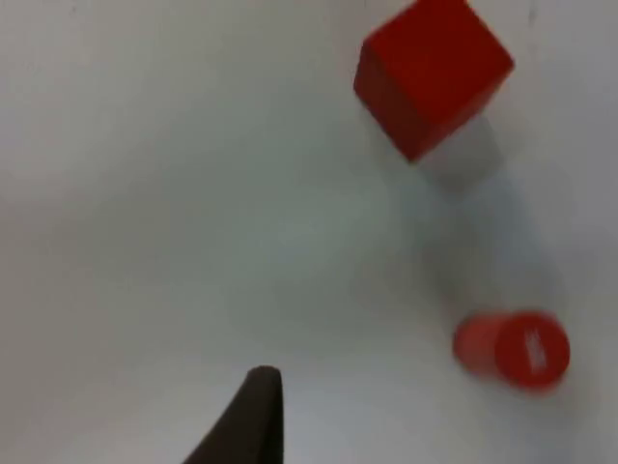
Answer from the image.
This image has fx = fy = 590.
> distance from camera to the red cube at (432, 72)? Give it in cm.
Somewhere near 23.5 centimeters.
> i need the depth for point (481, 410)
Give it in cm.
The depth is 27.6 centimeters.
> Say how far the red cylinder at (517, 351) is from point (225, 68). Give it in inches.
~7.5 inches
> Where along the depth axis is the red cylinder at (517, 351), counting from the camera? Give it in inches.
Approximately 8.6 inches.
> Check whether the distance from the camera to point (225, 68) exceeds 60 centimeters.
no
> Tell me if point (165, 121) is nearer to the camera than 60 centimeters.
yes
